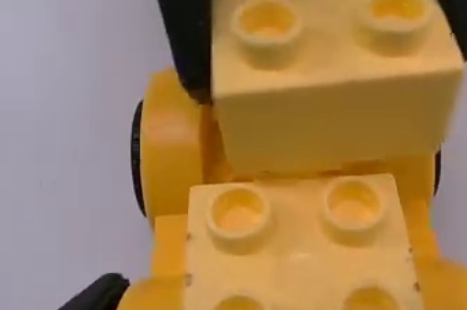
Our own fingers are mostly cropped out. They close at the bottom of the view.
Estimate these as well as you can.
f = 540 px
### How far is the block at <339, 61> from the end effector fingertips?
The gap is 4.7 centimeters.

